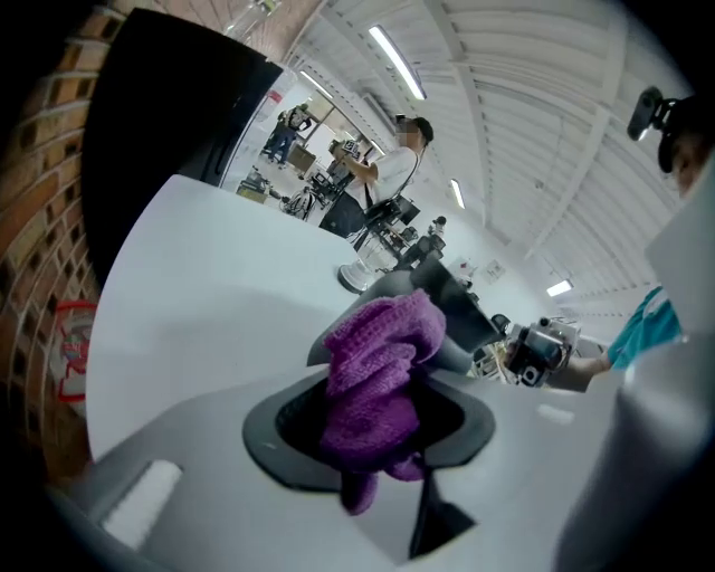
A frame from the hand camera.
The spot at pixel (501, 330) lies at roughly 149 cm from the camera.
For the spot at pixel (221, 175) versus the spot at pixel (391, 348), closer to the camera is the spot at pixel (391, 348).
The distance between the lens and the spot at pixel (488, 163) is 209 cm.
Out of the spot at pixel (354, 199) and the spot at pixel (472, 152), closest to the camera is the spot at pixel (354, 199).
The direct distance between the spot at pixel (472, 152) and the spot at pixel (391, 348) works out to 367 cm.
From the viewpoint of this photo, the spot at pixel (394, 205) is 108 cm away.
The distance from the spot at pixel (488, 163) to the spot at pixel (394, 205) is 263 cm.
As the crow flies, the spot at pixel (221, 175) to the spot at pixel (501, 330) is 234 cm.
